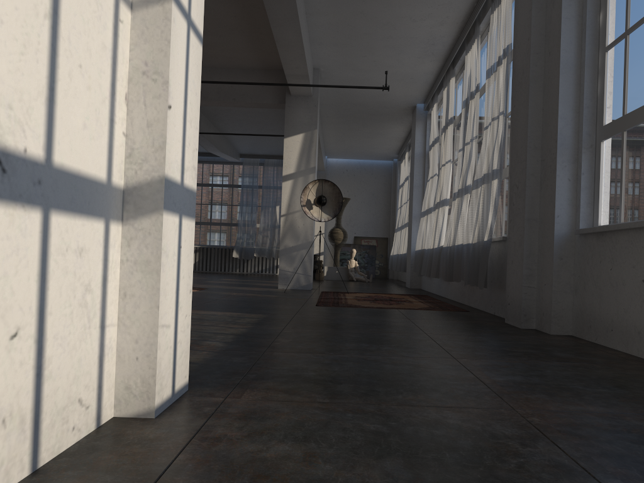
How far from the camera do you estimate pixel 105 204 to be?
1709mm

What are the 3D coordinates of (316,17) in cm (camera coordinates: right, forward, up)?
(-41, 789, 334)

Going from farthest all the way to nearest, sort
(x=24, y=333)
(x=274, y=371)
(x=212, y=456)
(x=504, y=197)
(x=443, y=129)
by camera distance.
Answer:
(x=443, y=129) > (x=504, y=197) > (x=274, y=371) > (x=212, y=456) > (x=24, y=333)

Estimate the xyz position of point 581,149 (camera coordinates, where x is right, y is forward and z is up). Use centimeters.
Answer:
(191, 452, 85)

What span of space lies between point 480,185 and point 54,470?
19.3 ft

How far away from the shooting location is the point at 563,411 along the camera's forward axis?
2.11 metres

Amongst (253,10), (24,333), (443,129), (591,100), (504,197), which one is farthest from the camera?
(443,129)

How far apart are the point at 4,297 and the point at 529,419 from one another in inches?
65.9

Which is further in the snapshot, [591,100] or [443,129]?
[443,129]

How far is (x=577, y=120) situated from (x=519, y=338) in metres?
1.88

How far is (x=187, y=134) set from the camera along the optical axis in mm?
2081

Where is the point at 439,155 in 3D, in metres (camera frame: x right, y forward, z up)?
(1.83, 10.93, 1.92)

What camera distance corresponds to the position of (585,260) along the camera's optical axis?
4365 mm

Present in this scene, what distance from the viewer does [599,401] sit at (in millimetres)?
2299

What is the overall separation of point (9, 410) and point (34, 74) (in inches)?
30.3

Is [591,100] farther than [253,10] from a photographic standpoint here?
No

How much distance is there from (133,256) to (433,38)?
7647 millimetres

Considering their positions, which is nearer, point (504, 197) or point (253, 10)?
point (504, 197)

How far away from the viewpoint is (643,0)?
153 inches

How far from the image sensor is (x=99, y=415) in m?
1.72

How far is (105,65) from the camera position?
1.67m

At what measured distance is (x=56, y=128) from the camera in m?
1.40

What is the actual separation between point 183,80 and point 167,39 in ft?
0.59
